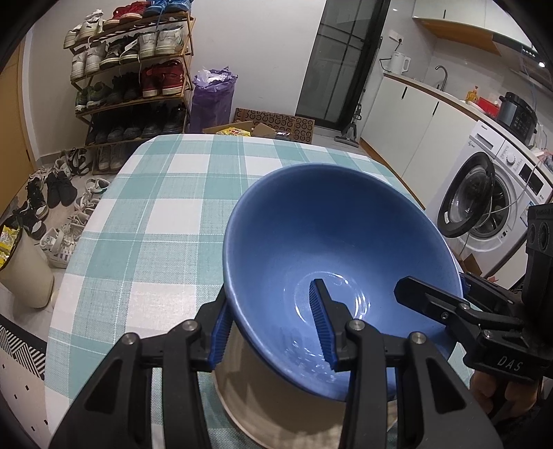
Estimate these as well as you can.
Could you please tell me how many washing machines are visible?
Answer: Just one
What depth would a depth sensor at the camera report for the surface at (184, 399)? A rough figure will do. Reply in plain English.
Answer: The camera is separated from the surface at (184, 399) by 0.04 m.
Going by depth from the camera, is the surface at (181, 83) the nearer one relative to the checked tabletop at (145, 221)? Answer yes or no.
Answer: no
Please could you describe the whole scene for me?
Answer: A large, glossy blue bowl sits tilted on a beige dish on a table with a pale checked surface, with black gripper fingers in front of it. Behind the table are a rack full of shoes, more shoes on the floor, and a purple bag. On the right there is a white front-loading washing machine beside white cabinets with a countertop.
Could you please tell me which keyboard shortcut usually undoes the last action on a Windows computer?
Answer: Ctrl + Z
How far from the checked tabletop at (145, 221) is the surface at (416, 87)? A rough figure will do. Reply in plain English.
Answer: Measured point to point, the surface at (416, 87) and the checked tabletop at (145, 221) are 1.92 m apart.
Report the depth value at the surface at (416, 87). A rough figure will do. Reply in plain English.
Answer: From where the picture was taken, the surface at (416, 87) is about 1.11 m away.
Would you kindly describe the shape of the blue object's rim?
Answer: The rim is round.
